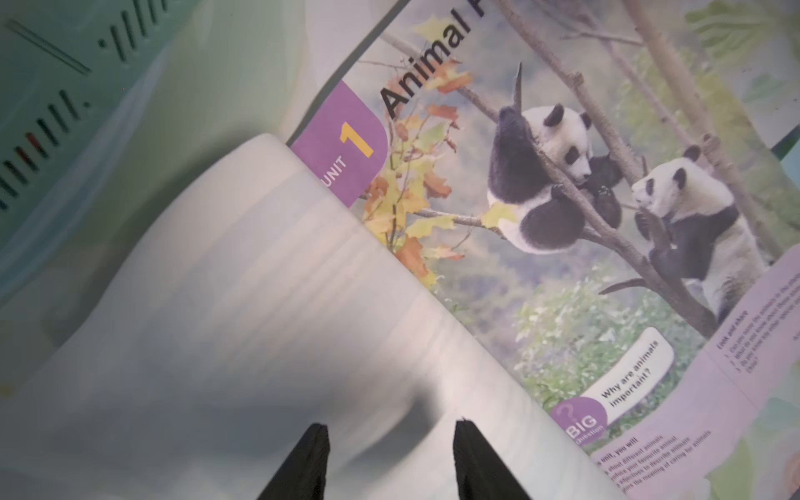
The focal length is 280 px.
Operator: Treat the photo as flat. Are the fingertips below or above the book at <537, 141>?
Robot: Below.
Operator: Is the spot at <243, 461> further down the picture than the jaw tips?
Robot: Yep.
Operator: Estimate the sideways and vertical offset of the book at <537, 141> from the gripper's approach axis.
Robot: 2.5 in right, 2.9 in up.
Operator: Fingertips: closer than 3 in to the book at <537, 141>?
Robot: Nope.
